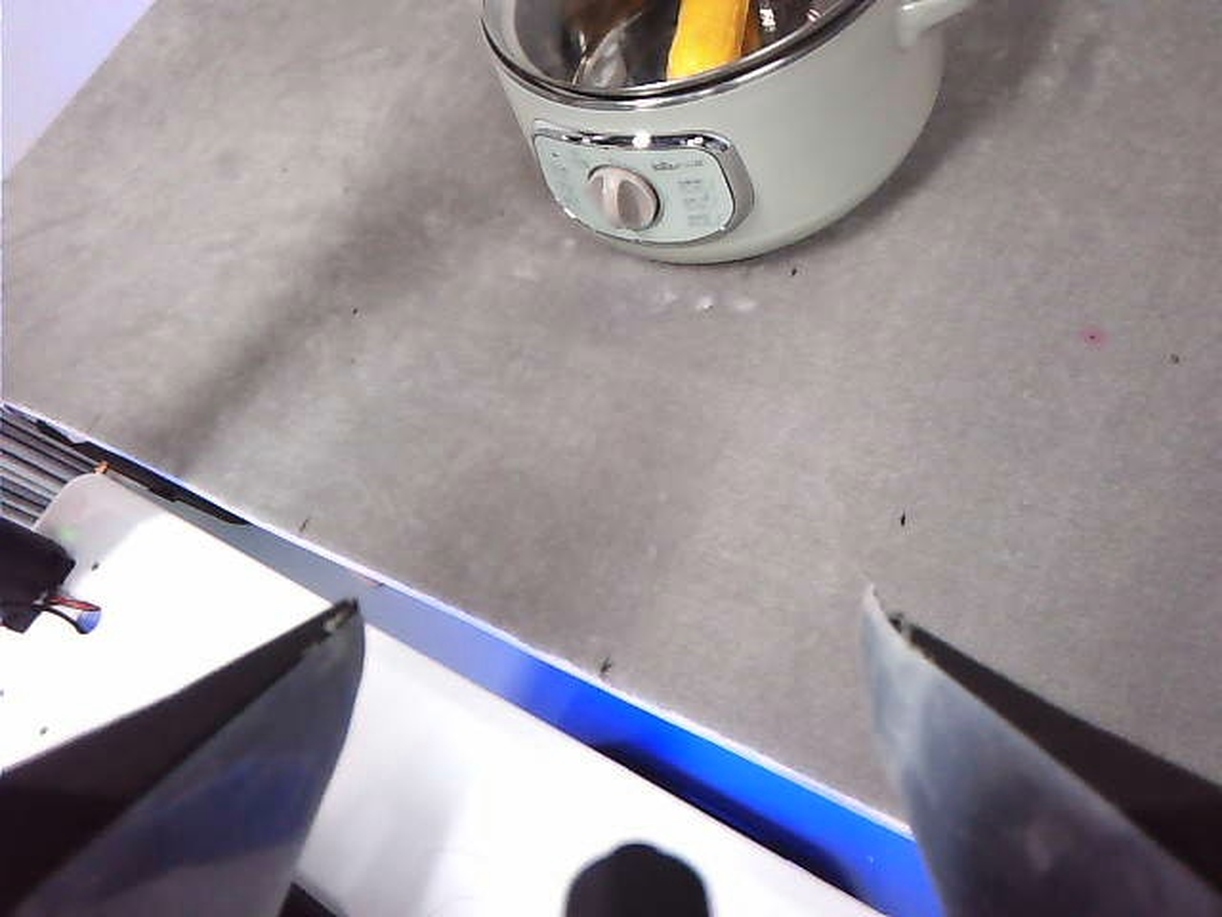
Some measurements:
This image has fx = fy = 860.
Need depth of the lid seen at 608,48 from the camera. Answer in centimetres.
55.3 cm
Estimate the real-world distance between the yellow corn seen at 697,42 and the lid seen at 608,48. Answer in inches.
3.2 in
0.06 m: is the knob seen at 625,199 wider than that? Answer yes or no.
No
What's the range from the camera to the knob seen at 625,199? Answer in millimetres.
447 mm
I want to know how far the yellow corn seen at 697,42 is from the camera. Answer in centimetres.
49.4 cm
